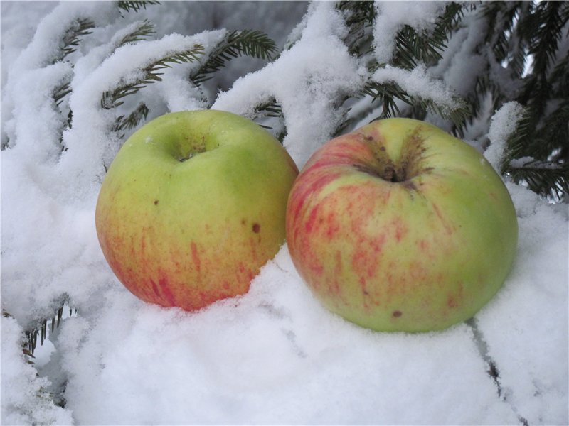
Prompt: For a 5 cm opening, is the apple @ column 402, row 227 narrow enough?
(A) No
(B) Yes
Response: (A) No

